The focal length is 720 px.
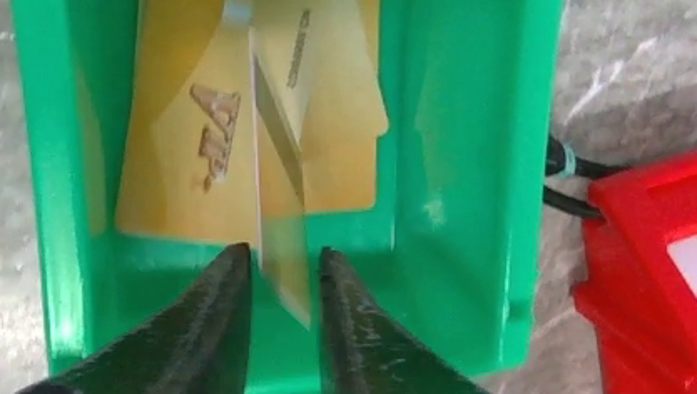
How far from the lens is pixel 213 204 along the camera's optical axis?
0.770ft

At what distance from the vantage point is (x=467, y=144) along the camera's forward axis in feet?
0.66

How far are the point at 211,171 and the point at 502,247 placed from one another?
0.10m

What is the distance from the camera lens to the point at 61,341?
0.16 metres

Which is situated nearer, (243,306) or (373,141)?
(243,306)

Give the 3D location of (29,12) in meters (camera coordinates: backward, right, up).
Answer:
(-0.139, -0.063, 0.037)

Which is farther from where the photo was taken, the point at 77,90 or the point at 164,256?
the point at 164,256

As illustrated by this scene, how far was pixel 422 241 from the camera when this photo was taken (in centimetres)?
24.0

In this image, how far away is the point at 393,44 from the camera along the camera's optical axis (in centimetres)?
24.0

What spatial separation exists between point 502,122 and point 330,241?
0.308 feet

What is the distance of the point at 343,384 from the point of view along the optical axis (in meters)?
0.08

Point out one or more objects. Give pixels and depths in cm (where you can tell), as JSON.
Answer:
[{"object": "green bin", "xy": [468, 89], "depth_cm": 19.7}, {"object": "gold credit card", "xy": [274, 216]}]

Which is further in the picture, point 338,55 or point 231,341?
point 338,55

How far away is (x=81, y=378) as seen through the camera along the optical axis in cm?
8.1

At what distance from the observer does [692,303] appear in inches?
9.03

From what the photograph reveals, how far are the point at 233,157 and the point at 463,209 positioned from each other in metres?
0.08

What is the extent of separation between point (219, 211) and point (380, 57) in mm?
74

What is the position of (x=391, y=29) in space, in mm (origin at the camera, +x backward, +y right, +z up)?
(-239, 14, 56)
